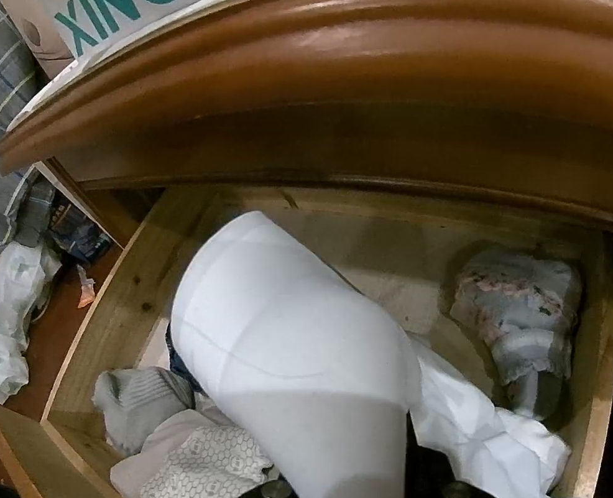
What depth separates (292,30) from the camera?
7.8cm

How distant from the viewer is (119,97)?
11.8 cm

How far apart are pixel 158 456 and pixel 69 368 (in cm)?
13.9

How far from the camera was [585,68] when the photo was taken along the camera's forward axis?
49mm

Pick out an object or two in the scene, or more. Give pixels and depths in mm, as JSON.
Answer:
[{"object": "brown-edged cabinet", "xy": [433, 59], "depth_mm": 64}, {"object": "white bra", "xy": [296, 357], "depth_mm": 86}, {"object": "open wooden drawer", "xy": [117, 309], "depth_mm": 310}]

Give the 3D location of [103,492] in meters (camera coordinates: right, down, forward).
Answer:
(-0.138, 0.143, 0.182)

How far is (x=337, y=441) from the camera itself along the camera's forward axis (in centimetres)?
7.3

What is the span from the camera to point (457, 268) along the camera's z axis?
269 millimetres

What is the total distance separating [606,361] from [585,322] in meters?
0.048

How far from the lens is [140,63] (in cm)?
10.8

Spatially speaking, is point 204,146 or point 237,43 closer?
point 237,43

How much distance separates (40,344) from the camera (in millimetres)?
882

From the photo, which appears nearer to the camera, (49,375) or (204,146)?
(204,146)

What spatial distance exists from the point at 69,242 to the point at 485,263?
106.1 centimetres

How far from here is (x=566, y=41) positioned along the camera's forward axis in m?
0.049

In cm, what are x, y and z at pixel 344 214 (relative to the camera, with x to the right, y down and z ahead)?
(3.3, -3.1, 34.1)

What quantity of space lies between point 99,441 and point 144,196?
0.227m
